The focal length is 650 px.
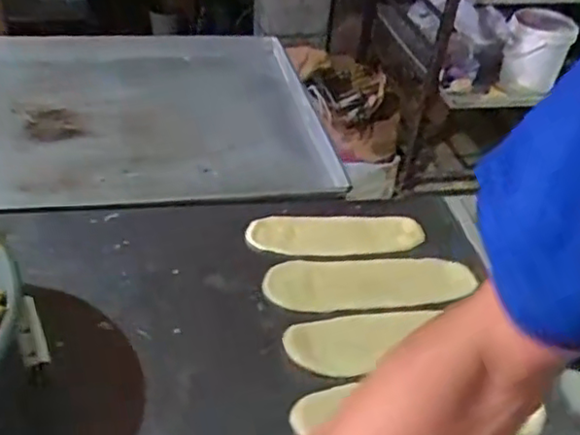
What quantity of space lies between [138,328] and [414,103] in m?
1.880

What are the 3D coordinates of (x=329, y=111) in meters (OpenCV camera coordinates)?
(0.128, -0.342, 2.103)

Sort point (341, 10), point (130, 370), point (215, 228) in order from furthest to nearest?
point (341, 10)
point (215, 228)
point (130, 370)

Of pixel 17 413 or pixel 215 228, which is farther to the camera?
pixel 215 228

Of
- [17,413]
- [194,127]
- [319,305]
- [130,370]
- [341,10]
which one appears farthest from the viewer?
[341,10]

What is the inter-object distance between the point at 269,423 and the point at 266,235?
0.217m

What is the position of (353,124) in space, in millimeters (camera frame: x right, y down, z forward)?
(209, -307, 2165)

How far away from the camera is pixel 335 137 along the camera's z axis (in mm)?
2102

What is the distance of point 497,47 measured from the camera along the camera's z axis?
2207 mm

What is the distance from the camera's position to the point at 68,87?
1.022 metres

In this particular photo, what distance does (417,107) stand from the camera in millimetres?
2294

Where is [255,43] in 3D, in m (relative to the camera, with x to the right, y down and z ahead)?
(-0.058, -0.295, 1.103)

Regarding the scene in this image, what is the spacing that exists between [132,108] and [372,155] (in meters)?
1.287

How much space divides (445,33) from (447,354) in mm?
1708

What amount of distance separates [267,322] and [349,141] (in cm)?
159.1

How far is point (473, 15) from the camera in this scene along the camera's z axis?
2.009 metres

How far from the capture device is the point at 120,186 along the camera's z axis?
787 millimetres

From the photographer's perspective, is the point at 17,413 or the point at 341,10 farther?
the point at 341,10

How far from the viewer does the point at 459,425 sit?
1.115 feet

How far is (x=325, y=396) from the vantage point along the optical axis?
0.539 m

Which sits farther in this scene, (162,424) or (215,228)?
(215,228)

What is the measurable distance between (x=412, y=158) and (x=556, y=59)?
553mm

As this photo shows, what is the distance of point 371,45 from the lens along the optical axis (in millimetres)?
2326
